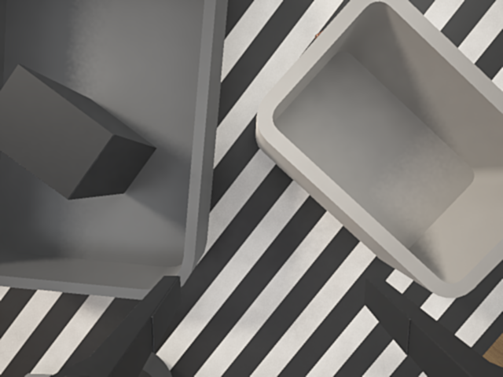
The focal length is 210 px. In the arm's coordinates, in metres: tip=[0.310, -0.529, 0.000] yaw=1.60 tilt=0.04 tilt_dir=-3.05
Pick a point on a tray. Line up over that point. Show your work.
Tray: at (395, 142)
Where the gripper would land: (265, 248)
Offset right in the image ≈ 0.092 m
Offset up in the image ≈ 0.079 m
Image right, in the arm's axes = (cos(yaw), sin(yaw)) = (cos(1.60), sin(1.60)) = (-0.029, 1.000)
Image up, in the arm's axes = (-sin(yaw), cos(yaw)) = (-1.000, -0.029)
Move = offset right · image right + offset up · image up = 0.092 · (-0.029, 1.000) + 0.079 · (-1.000, -0.029) = (-0.082, 0.090) m
New position = tip + move = (0.310, -0.529) + (-0.082, 0.090) = (0.228, -0.439) m
Length of the move = √((-0.082)² + 0.090²) = 0.122 m
Lined up already (within 0.02 m)? 0.122 ≥ 0.02, so no
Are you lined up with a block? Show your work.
Block: at (67, 137)
Where the gripper would land: (265, 248)
Offset right in the image ≈ -0.102 m
Offset up in the image ≈ 0.073 m
Image right, in the arm's axes = (cos(yaw), sin(yaw)) = (cos(1.60), sin(1.60)) = (-0.029, 1.000)
Image up, in the arm's axes = (-sin(yaw), cos(yaw)) = (-1.000, -0.029)
Move = offset right · image right + offset up · image up = -0.102 · (-0.029, 1.000) + 0.073 · (-1.000, -0.029) = (-0.070, -0.104) m
New position = tip + move = (0.310, -0.529) + (-0.070, -0.104) = (0.240, -0.633) m
Length of the move = √((-0.070)² + (-0.104)²) = 0.125 m
Lined up (within 0.02 m)? 0.125 ≥ 0.02, so no
